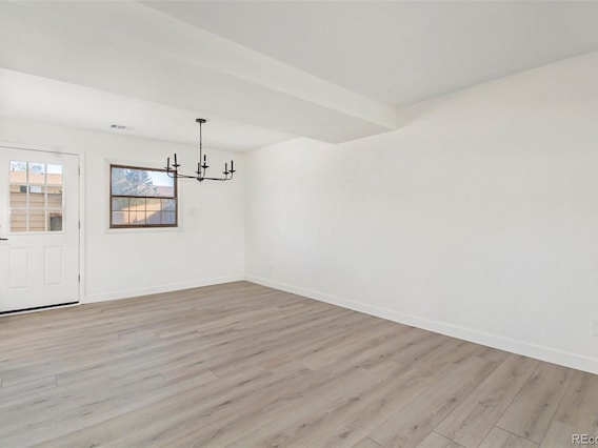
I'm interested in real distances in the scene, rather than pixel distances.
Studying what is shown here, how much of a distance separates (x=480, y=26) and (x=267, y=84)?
1613 millimetres

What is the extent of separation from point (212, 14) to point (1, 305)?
4.61 meters

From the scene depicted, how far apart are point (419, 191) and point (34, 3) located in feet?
11.7

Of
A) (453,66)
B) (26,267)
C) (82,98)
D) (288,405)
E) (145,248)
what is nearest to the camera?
(288,405)

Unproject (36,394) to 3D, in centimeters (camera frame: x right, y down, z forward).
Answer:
(-188, 123, 242)

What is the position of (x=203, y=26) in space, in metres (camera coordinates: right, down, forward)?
(-0.66, -1.38, 2.33)

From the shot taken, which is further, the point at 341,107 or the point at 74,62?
the point at 341,107

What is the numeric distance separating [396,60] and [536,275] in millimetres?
2276

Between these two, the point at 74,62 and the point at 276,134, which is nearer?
the point at 74,62

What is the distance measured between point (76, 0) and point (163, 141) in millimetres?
3944

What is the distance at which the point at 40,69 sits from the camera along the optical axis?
2490mm

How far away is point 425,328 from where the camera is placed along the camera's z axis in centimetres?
377

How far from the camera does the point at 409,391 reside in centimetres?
243

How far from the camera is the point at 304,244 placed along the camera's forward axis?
541 centimetres

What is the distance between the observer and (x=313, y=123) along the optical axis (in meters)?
3.74

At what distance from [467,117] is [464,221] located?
1074 millimetres

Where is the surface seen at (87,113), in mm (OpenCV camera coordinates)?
(-2614, -1377, 4171)

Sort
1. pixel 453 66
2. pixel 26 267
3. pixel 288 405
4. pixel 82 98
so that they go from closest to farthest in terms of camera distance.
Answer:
pixel 288 405 < pixel 453 66 < pixel 82 98 < pixel 26 267

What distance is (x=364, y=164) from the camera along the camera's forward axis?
4442mm

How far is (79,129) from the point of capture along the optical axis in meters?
4.90

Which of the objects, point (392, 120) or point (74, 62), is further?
point (392, 120)

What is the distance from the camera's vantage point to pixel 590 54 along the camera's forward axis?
2696 millimetres

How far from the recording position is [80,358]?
305 centimetres
